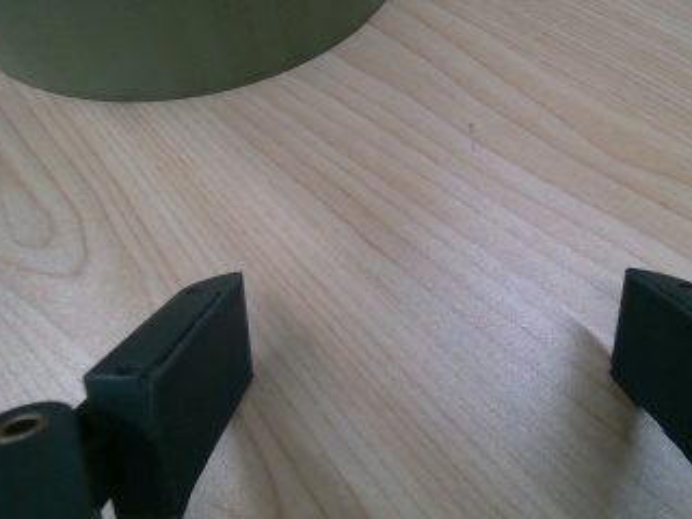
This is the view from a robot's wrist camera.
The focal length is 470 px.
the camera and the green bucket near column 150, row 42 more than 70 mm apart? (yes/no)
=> Yes.
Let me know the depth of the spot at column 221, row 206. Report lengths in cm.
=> Approximately 12.6 cm.
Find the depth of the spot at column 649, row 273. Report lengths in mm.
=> Approximately 77 mm.
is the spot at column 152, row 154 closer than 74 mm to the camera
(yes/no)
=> No.
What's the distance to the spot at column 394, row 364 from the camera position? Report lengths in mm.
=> Approximately 101 mm.
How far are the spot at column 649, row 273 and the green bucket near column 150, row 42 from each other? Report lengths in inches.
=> Approximately 5.2 in.
